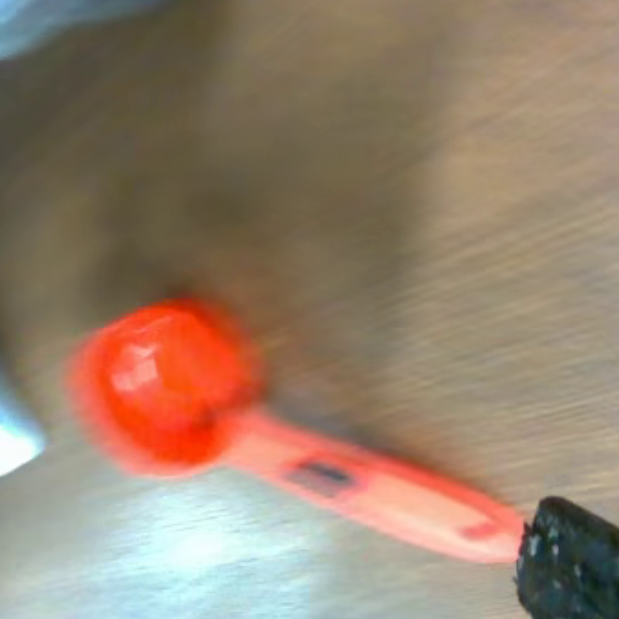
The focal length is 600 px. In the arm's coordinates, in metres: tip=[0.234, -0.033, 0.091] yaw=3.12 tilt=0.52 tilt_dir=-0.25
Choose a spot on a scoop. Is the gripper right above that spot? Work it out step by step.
Scoop: at (167, 378)
Where the gripper would land: (413, 329)
Gap right in the picture ≈ -0.080 m
Gap up in the picture ≈ -0.028 m
Picture right, in the arm's axes = (cos(yaw), sin(yaw)) = (cos(3.12), sin(3.12)) = (-1.000, 0.022)
Picture up, in the arm's axes = (-sin(yaw), cos(yaw)) = (-0.022, -1.000)
Move = gap right * picture right + gap up * picture up = -0.080 * (-1.000, 0.022) + (-0.028) * (-0.022, -1.000) = (0.081, 0.026) m
New position = tip + move = (0.234, -0.033) + (0.081, 0.026) = (0.315, -0.007) m
Distance to move = sqrt(0.081^2 + 0.026^2) = 0.085 m
Lined up (within 0.02 m)? 0.085 >= 0.02, so no
